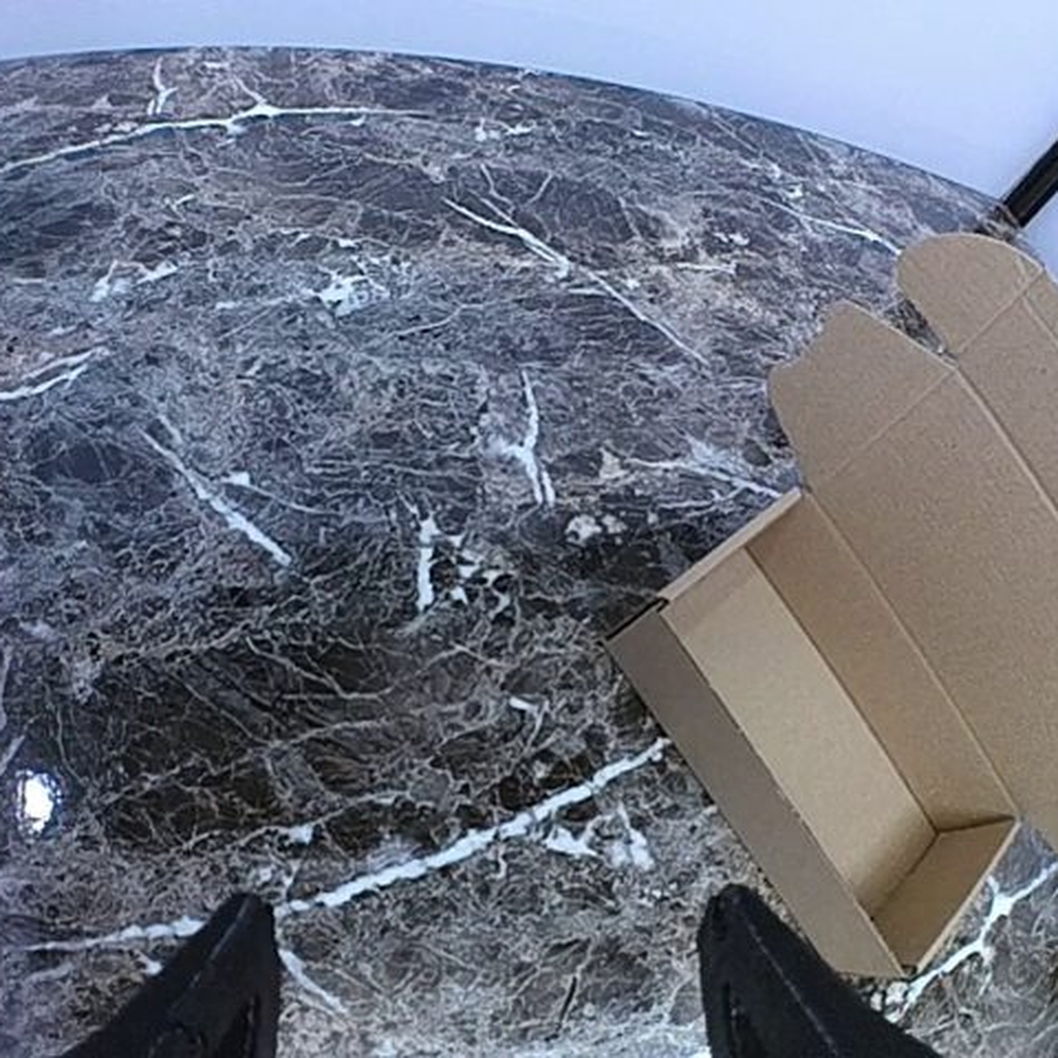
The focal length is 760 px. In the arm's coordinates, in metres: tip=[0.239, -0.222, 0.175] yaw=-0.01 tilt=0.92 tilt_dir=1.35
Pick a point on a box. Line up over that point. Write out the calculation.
Box: at (944, 649)
Going straight down, the gripper lands at: (370, 906)
Offset right in the picture ≈ 0.210 m
Offset up in the picture ≈ 0.081 m
Picture right, in the arm's axes = (cos(yaw), sin(yaw)) = (cos(-0.01), sin(-0.01)) = (1.000, -0.010)
Picture up, in the arm's axes = (-sin(yaw), cos(yaw)) = (0.010, 1.000)
Move = offset right × picture right + offset up × picture up = 0.210 × (1.000, -0.010) + 0.081 × (0.010, 1.000) = (0.211, 0.079) m
Target = tip + move = (0.239, -0.222) + (0.211, 0.079) = (0.450, -0.143) m
Distance to move = √(0.211² + 0.079²) = 0.225 m
Lined up already (within 0.02 m)? 0.225 ≥ 0.02, so no
